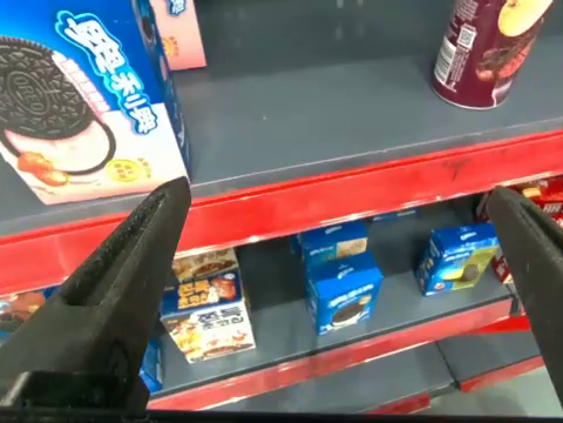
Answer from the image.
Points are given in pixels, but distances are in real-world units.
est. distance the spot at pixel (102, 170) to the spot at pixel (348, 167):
165 millimetres
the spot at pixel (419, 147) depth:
286 millimetres
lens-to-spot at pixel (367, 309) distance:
608 millimetres
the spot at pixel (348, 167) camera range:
281 millimetres
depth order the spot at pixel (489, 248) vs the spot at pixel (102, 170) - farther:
the spot at pixel (489, 248)
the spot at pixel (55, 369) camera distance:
69 millimetres
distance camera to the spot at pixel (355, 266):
556 millimetres
